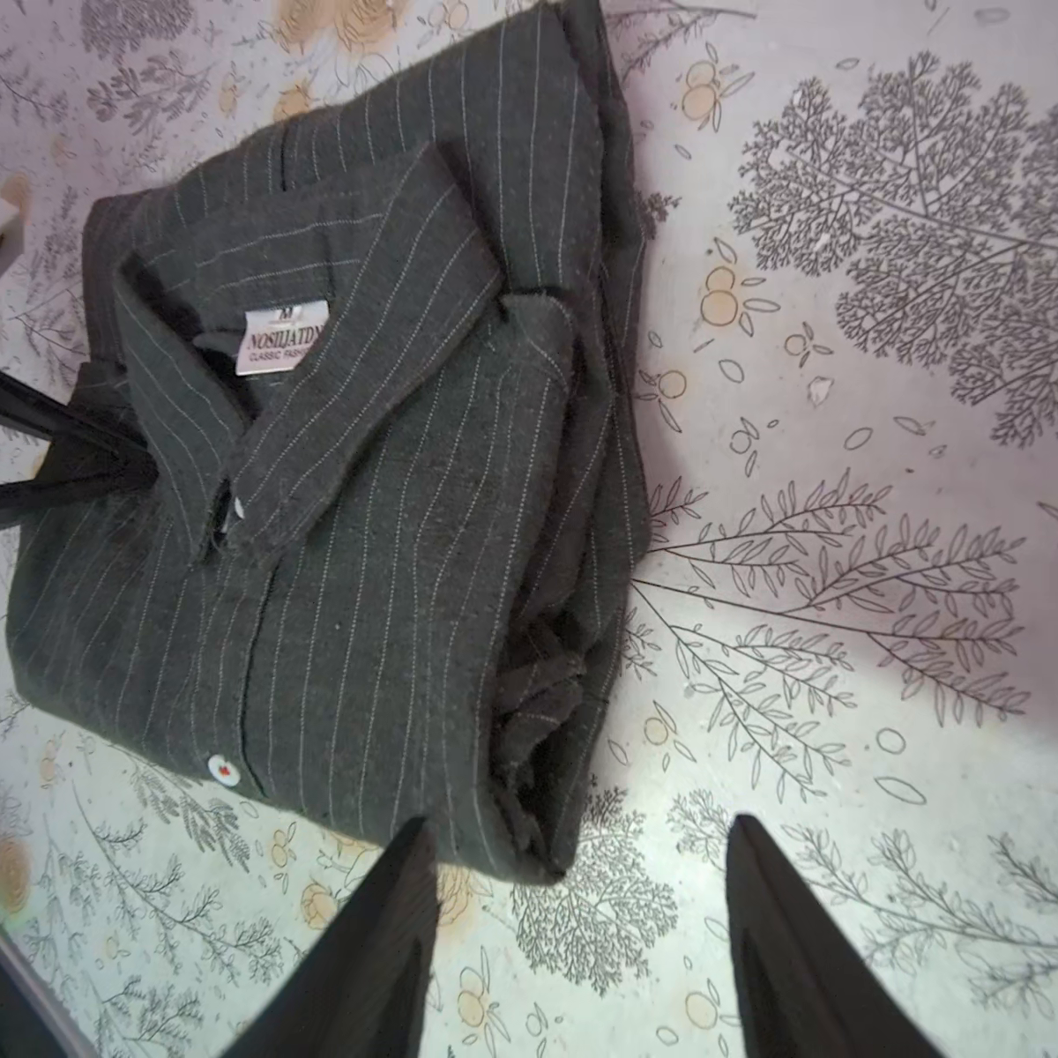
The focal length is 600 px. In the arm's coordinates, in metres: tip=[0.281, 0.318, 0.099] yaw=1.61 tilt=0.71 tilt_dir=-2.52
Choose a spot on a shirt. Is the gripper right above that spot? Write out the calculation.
Shirt: at (329, 622)
Going straight down, the gripper lands at: (703, 731)
Offset right in the picture ≈ -0.103 m
Offset up in the picture ≈ 0.029 m
Picture right, in the arm's axes = (cos(yaw), sin(yaw)) = (cos(1.61), sin(1.61)) = (-0.039, 0.999)
Picture up, in the arm's axes = (-sin(yaw), cos(yaw)) = (-0.999, -0.039)
Move = offset right × picture right + offset up × picture up = -0.103 × (-0.039, 0.999) + 0.029 × (-0.999, -0.039) = (-0.025, -0.104) m
Target = tip + move = (0.281, 0.318) + (-0.025, -0.104) = (0.256, 0.214) m
Distance to move = √((-0.025)² + (-0.104)²) = 0.107 m
Lined up (within 0.02 m)? 0.107 ≥ 0.02, so no
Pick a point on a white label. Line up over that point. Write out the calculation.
White label: at (282, 332)
Going straight down, the gripper lands at: (703, 731)
Offset right in the picture ≈ -0.130 m
Offset up in the picture ≈ 0.119 m
Picture right, in the arm's axes = (cos(yaw), sin(yaw)) = (cos(1.61), sin(1.61)) = (-0.039, 0.999)
Picture up, in the arm's axes = (-sin(yaw), cos(yaw)) = (-0.999, -0.039)
Move = offset right × picture right + offset up × picture up = -0.130 × (-0.039, 0.999) + 0.119 × (-0.999, -0.039) = (-0.114, -0.135) m
Target = tip + move = (0.281, 0.318) + (-0.114, -0.135) = (0.167, 0.183) m
Distance to move = √((-0.114)² + (-0.135)²) = 0.177 m
Lined up before the move (within 0.02 m)? 0.177 ≥ 0.02, so no
